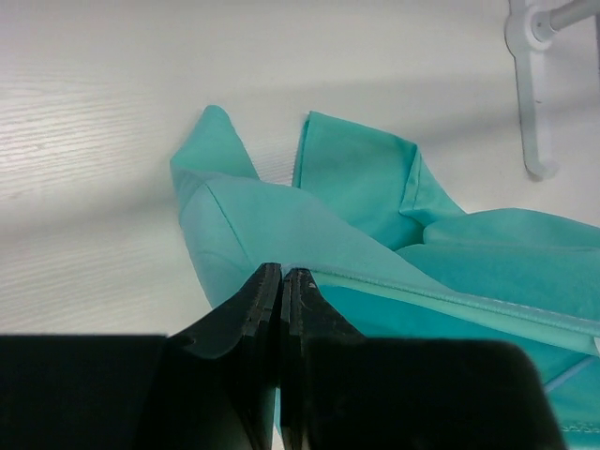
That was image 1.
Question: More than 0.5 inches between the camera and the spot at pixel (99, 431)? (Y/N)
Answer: Y

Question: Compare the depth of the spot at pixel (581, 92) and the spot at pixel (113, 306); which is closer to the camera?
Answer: the spot at pixel (113, 306)

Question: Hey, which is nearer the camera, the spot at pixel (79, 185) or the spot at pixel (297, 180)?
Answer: the spot at pixel (79, 185)

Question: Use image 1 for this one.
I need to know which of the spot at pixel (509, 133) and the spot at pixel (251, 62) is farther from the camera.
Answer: the spot at pixel (509, 133)

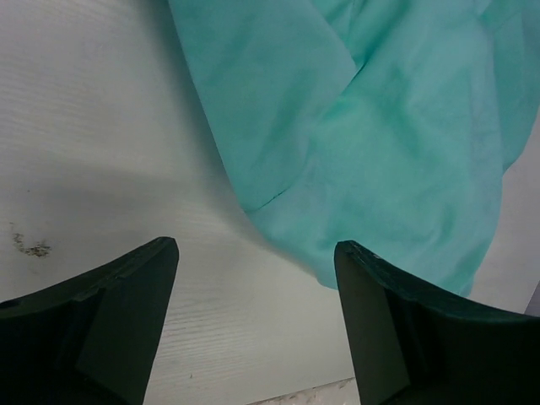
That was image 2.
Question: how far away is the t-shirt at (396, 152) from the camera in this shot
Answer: about 11 inches

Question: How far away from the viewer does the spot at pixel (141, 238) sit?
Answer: about 8 inches

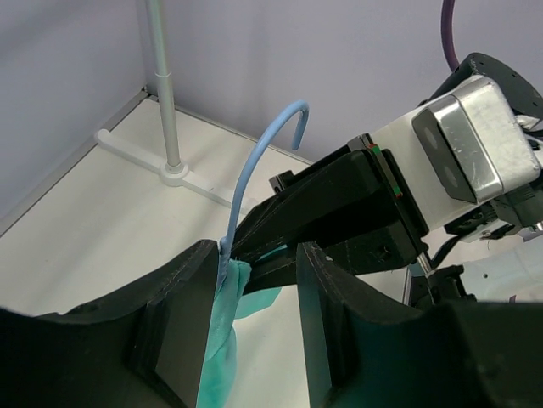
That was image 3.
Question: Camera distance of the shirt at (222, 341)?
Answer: about 7 inches

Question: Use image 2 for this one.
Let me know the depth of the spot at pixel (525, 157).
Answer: about 17 inches

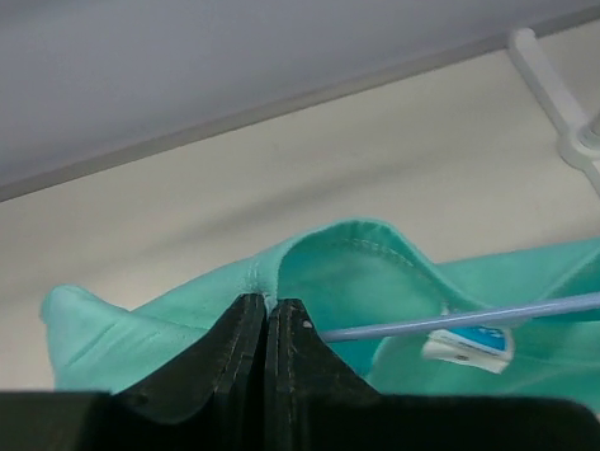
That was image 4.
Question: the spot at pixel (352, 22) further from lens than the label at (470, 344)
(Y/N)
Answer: Y

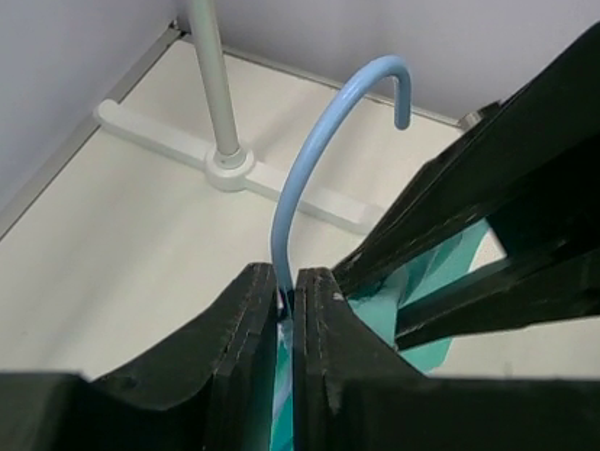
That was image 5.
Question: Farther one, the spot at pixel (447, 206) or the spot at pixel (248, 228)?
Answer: the spot at pixel (248, 228)

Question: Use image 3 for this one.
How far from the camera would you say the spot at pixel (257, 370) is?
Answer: about 20 inches

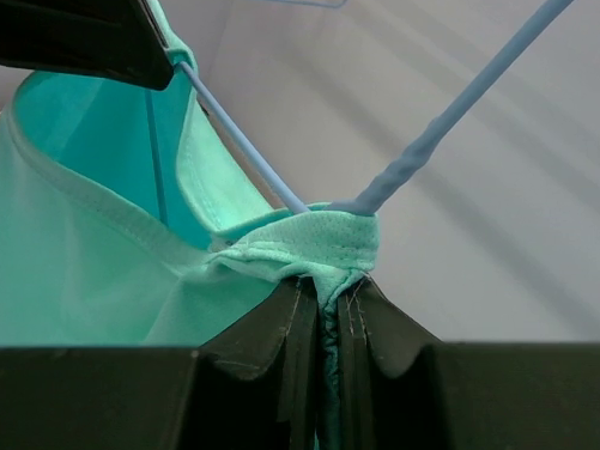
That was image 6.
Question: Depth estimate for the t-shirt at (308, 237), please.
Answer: about 5 inches

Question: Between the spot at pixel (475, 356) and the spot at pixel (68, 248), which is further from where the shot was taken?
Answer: the spot at pixel (68, 248)

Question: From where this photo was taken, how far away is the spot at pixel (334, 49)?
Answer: about 28 inches

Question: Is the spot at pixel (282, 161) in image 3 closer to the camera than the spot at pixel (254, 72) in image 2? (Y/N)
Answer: N

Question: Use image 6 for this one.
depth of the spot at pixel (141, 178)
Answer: about 10 inches

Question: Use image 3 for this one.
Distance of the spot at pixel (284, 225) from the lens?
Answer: about 7 inches

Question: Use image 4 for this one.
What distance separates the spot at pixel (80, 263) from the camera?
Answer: about 23 inches

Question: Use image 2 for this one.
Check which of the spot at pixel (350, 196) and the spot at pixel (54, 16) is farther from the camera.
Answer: the spot at pixel (350, 196)

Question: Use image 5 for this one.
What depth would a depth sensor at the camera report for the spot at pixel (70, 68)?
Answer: about 26 inches

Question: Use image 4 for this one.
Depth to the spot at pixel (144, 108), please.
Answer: about 25 inches

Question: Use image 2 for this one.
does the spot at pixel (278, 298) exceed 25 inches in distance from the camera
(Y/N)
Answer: N

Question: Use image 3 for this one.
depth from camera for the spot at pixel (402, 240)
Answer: about 6 inches

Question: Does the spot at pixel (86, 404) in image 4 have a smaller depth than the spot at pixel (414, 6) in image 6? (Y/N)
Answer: Y

